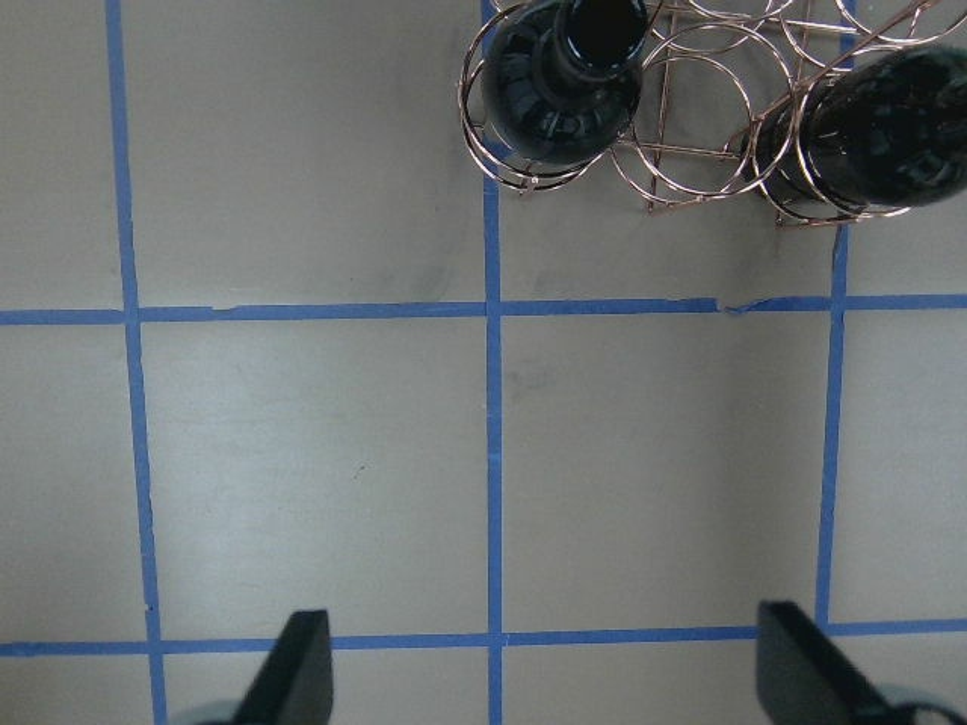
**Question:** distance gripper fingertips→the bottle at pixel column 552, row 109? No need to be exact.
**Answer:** 211 mm.

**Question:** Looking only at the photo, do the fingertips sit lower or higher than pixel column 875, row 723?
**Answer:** Higher.

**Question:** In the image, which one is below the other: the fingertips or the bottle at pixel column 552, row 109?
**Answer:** The fingertips.

